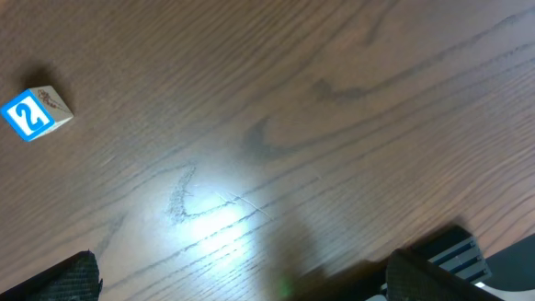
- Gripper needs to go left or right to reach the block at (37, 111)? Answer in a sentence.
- To center on the block at (37, 111), the arm must translate left.
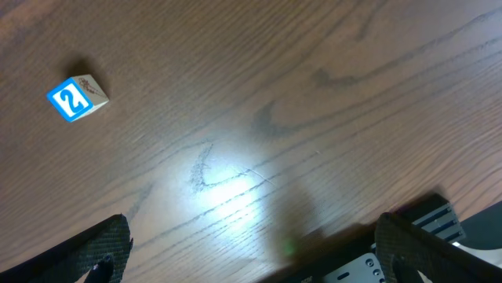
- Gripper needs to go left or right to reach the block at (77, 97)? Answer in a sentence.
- To center on the block at (77, 97), the arm must translate left.
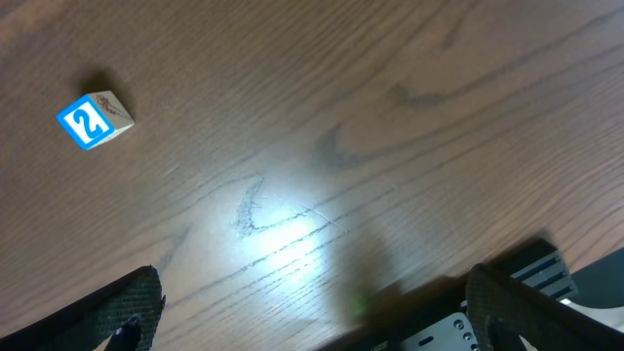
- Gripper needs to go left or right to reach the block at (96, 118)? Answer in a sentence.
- To center on the block at (96, 118), the arm must translate left.
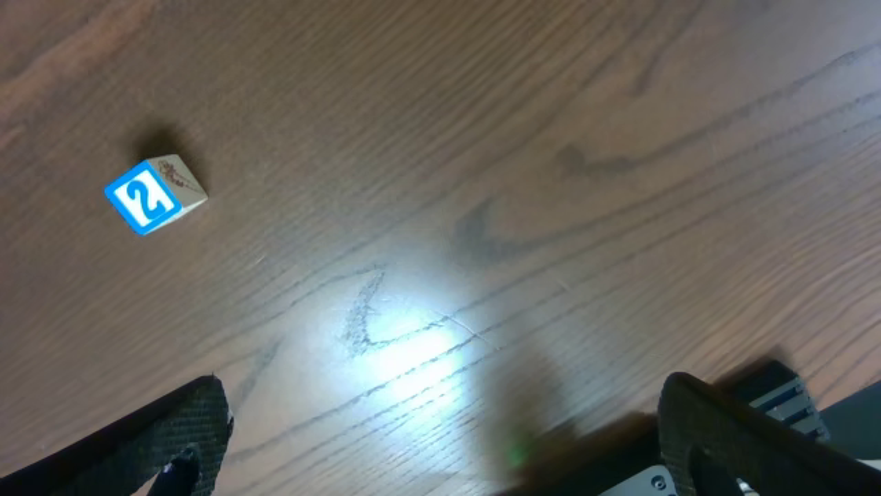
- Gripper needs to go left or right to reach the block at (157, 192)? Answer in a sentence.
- To center on the block at (157, 192), the arm must translate left.
